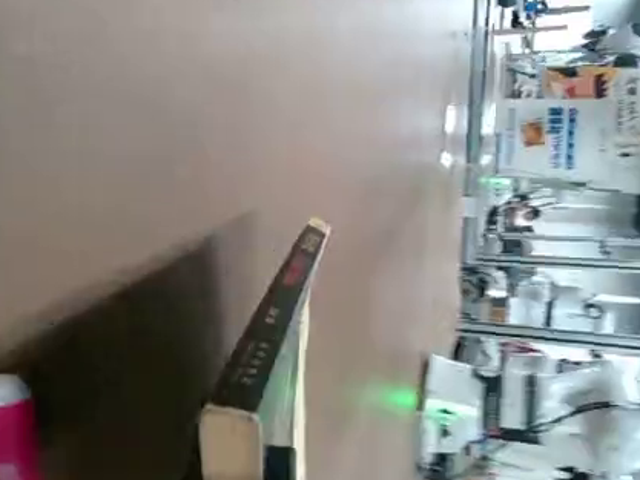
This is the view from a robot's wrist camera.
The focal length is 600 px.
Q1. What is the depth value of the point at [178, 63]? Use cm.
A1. 27.1 cm.

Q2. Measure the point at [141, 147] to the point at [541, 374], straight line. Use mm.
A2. 1061 mm.

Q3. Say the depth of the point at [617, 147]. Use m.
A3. 1.269 m.

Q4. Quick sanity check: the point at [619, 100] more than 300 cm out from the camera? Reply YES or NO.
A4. NO.

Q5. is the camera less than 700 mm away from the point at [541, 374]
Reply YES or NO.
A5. NO.

